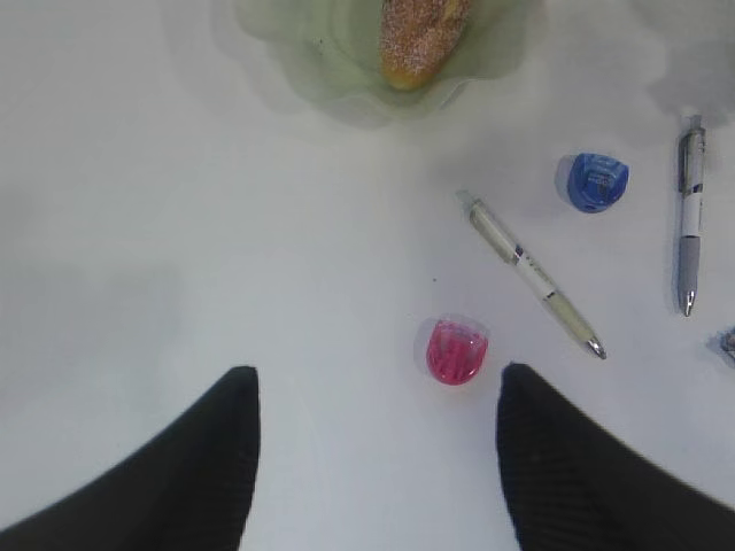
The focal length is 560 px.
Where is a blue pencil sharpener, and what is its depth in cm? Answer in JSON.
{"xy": [598, 177], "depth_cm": 40.0}
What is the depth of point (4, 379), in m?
0.40
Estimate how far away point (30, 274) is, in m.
0.42
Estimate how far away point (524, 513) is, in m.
0.10
